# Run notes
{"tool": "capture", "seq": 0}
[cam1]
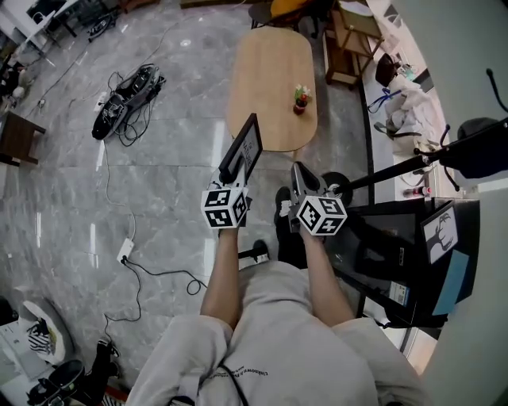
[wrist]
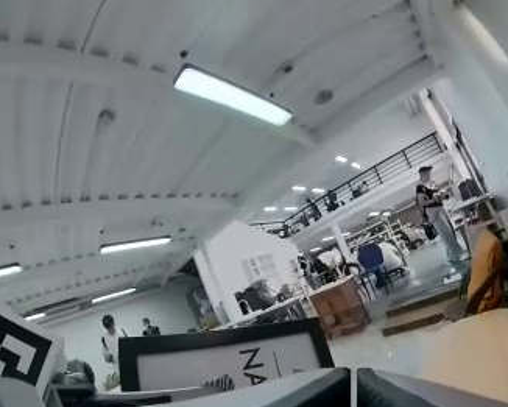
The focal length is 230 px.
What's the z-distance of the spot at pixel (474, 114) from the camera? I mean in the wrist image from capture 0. ~1.87 m
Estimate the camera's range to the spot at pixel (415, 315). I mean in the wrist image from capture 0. ~1.97 m
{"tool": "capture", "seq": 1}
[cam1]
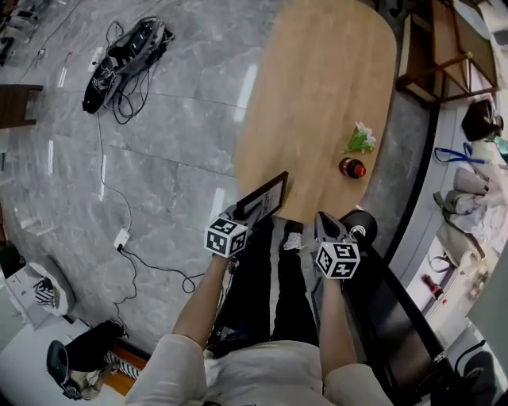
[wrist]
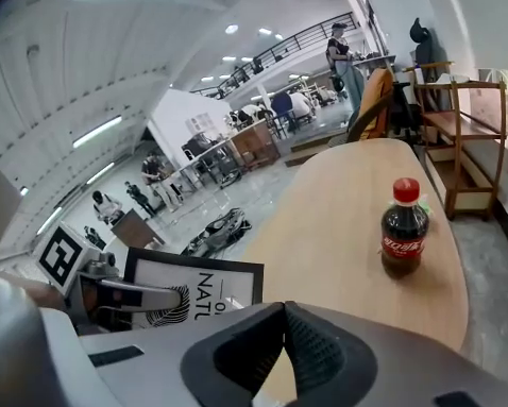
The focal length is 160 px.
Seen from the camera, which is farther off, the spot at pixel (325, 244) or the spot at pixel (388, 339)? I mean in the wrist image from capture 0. The spot at pixel (325, 244)
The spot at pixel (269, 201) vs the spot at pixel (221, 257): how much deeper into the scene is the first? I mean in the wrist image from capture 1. ~0.39 m
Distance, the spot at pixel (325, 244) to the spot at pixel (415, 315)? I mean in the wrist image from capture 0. ~3.43 m
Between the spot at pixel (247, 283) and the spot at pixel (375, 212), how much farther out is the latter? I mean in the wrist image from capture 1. ~0.08 m
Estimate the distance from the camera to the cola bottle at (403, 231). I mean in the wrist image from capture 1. ~0.14 m
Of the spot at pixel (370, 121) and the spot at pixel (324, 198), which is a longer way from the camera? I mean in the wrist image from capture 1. The spot at pixel (370, 121)
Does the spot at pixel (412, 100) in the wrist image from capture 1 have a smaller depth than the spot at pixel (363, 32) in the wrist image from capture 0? Yes
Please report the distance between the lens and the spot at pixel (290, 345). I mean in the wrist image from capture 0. ~0.22 m
